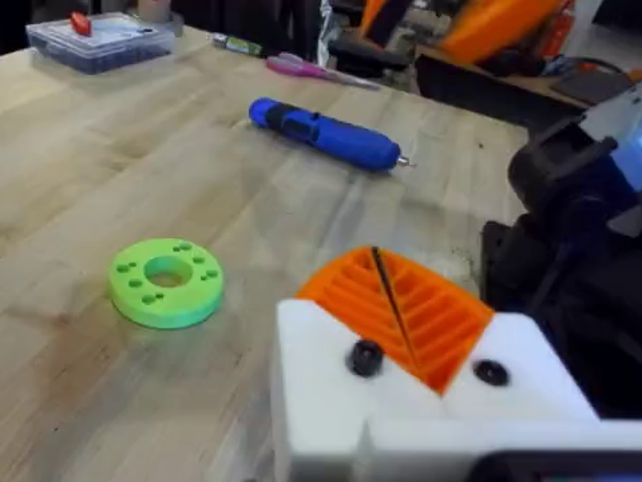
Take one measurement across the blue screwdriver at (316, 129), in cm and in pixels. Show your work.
Physical span ≈ 22.7 cm
Edge pixels: (251, 105), (410, 165)
Span in pixels = √((410 − 251)² + (165 − 105)²) = 170 px
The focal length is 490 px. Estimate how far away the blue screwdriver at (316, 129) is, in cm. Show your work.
Distance = focal length × physical span ÷ span in pixels = 490 × 22.7 ÷ 170 = 65.4 cm
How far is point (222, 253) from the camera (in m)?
0.44
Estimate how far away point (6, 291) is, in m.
0.36
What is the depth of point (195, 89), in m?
0.73
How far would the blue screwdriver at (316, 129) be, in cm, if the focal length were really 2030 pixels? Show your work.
Distance = focal length × physical span ÷ span in pixels = 2030 × 22.7 ÷ 170 = 271.1 cm
